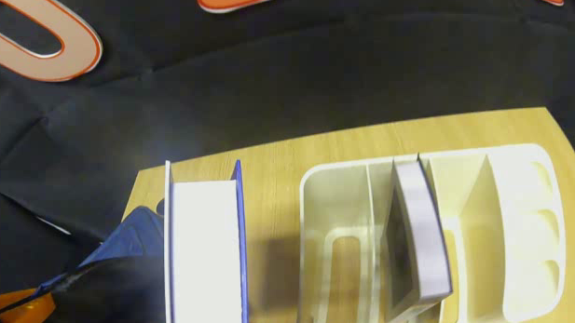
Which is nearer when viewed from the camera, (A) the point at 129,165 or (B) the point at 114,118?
(B) the point at 114,118

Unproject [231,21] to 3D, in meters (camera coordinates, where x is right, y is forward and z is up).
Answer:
(-0.060, 0.366, 0.218)

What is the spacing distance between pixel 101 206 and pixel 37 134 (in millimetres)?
311

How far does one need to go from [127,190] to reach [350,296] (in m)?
0.619

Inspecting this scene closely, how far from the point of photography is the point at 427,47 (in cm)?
40.9

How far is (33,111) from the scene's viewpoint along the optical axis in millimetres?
453

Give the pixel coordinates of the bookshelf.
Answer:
[521,230]

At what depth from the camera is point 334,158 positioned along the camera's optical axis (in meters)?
0.624

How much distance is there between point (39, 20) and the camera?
0.280m

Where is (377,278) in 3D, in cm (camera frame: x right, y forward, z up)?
(15.6, 43.4, -20.0)

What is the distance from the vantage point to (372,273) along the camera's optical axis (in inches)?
17.42

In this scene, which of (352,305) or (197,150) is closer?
(352,305)

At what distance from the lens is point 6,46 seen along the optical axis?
300mm

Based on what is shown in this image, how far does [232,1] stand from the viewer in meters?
0.332

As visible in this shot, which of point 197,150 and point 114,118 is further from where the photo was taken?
point 197,150

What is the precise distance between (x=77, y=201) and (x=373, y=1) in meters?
0.839

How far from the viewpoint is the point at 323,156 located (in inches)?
25.01

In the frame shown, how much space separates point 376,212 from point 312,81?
0.258 meters
